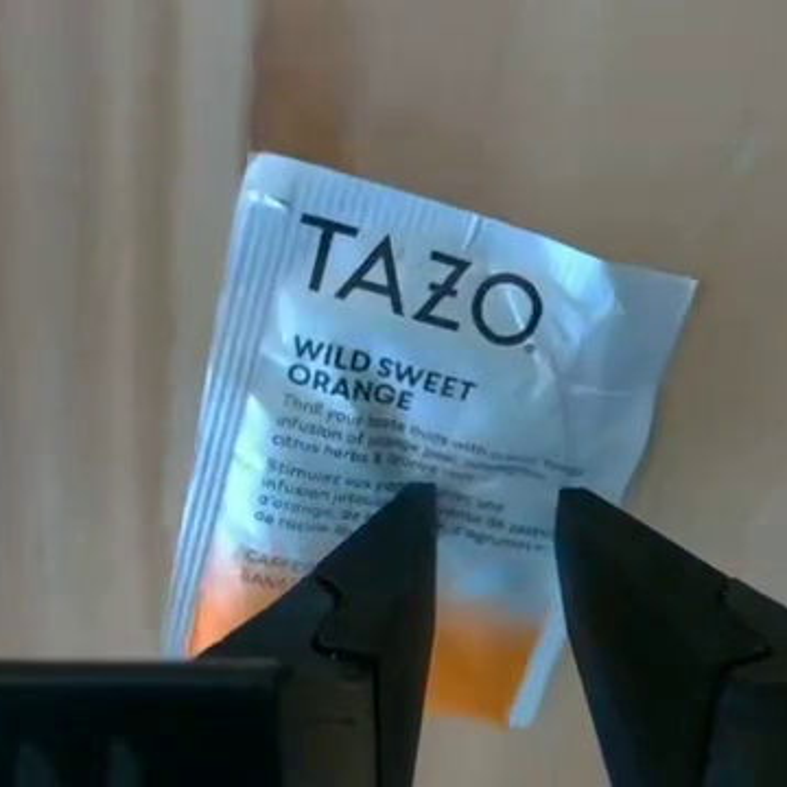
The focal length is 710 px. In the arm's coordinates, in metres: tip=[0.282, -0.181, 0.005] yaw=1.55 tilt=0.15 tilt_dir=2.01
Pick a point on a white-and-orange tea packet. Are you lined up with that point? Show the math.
White-and-orange tea packet: at (440, 374)
Where the gripper would land: (510, 523)
Offset right in the picture: about -0.010 m
Offset up in the picture: about 0.024 m
Picture right, in the arm's axes = (cos(yaw), sin(yaw)) = (cos(1.55), sin(1.55)) = (0.021, 1.000)
Picture up, in the arm's axes = (-sin(yaw), cos(yaw)) = (-1.000, 0.021)
Move = offset right * picture right + offset up * picture up = -0.010 * (0.021, 1.000) + 0.024 * (-1.000, 0.021) = (-0.024, -0.009) m
Target = tip + move = (0.282, -0.181) + (-0.024, -0.009) = (0.258, -0.190) m
Length of the move = sqrt((-0.024)^2 + (-0.009)^2) = 0.026 m
Lined up (within 0.02 m)? 0.026 >= 0.02, so no
